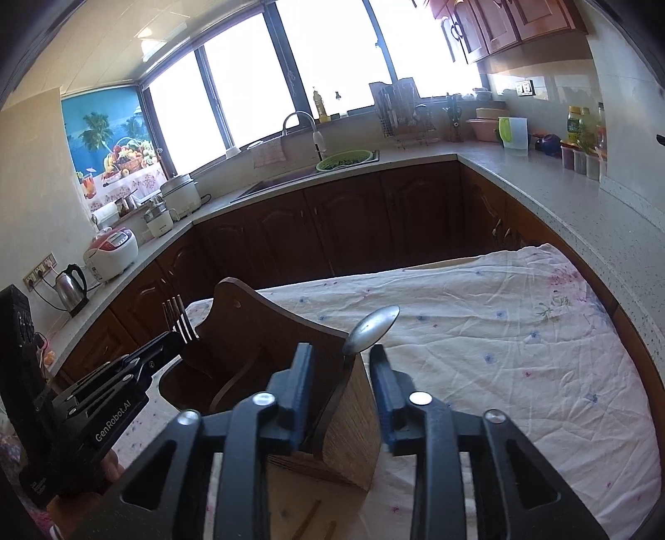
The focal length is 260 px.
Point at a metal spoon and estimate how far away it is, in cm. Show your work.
Pixel: (369, 328)
Edges: (343, 352), (398, 306)
Apparent size = √((398 - 343)² + (352 - 306)²) = 72 px
Real size ≈ 3.5 cm
Distance = focal length × real size / apparent size = 260 × 3.5 / 72 = 12.6 cm
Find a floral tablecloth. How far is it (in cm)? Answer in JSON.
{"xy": [498, 352], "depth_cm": 24.0}
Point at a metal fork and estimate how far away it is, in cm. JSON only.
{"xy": [178, 315], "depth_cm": 17.4}
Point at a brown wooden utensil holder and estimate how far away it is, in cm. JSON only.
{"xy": [249, 332], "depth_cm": 15.9}
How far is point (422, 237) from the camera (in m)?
1.161
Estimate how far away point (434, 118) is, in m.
1.118
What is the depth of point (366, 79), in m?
1.276
